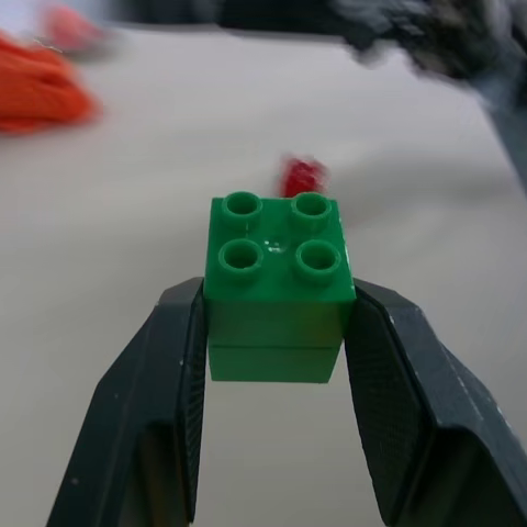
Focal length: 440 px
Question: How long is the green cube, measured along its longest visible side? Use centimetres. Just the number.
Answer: 4.7

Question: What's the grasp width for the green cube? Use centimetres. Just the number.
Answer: 3.1

